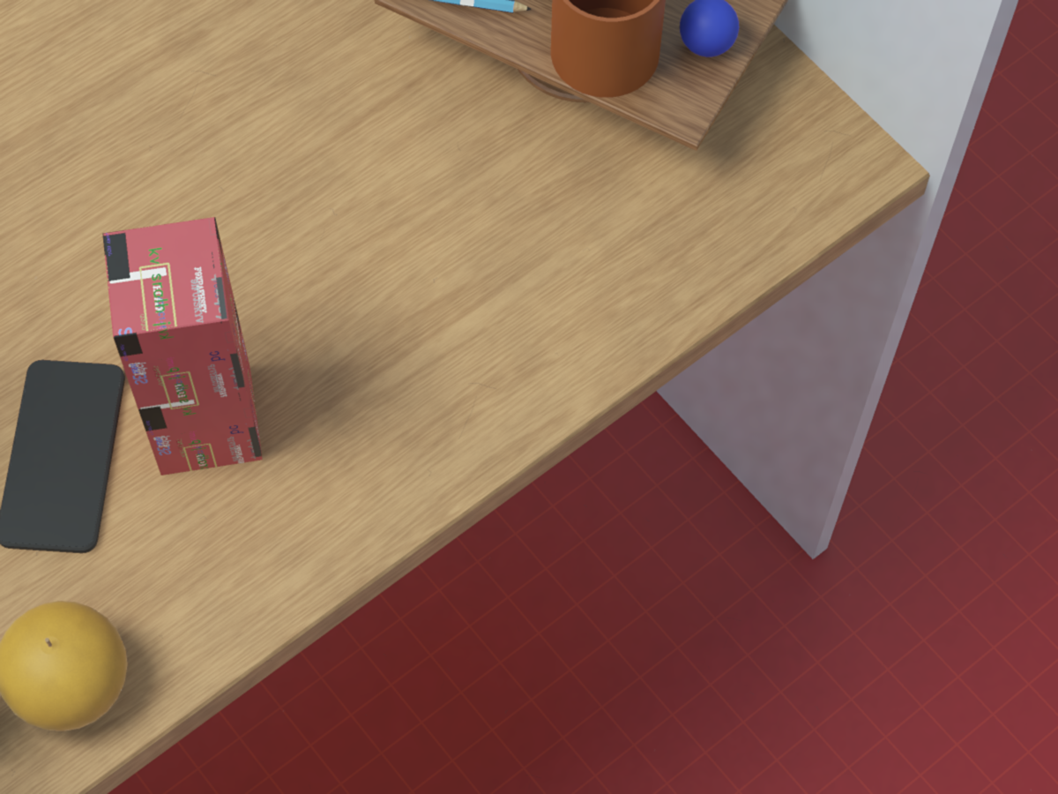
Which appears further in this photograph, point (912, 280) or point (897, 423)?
point (897, 423)

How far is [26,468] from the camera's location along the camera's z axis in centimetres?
147.1

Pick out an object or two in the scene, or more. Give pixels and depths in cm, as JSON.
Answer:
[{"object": "box", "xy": [182, 344], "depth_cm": 132.0}, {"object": "phone", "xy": [61, 456], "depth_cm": 147.5}]

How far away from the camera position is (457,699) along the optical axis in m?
2.177

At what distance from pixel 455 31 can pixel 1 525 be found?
48.1cm

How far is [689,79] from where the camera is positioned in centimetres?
155.3

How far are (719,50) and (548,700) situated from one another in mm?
854

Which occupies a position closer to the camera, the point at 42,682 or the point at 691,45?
the point at 42,682

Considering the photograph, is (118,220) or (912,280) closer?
(118,220)

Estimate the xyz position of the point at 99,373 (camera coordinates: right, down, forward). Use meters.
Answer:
(-0.301, -0.016, 1.504)

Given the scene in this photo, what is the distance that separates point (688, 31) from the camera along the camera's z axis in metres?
1.535

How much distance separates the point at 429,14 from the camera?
157.6 centimetres

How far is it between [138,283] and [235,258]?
24.6 centimetres

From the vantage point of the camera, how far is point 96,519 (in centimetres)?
145.5

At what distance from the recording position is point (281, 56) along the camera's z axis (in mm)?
1636

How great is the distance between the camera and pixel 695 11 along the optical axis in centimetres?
153.1

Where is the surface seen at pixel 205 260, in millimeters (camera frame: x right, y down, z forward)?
(-199, -84, 1321)

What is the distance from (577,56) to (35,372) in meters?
0.441
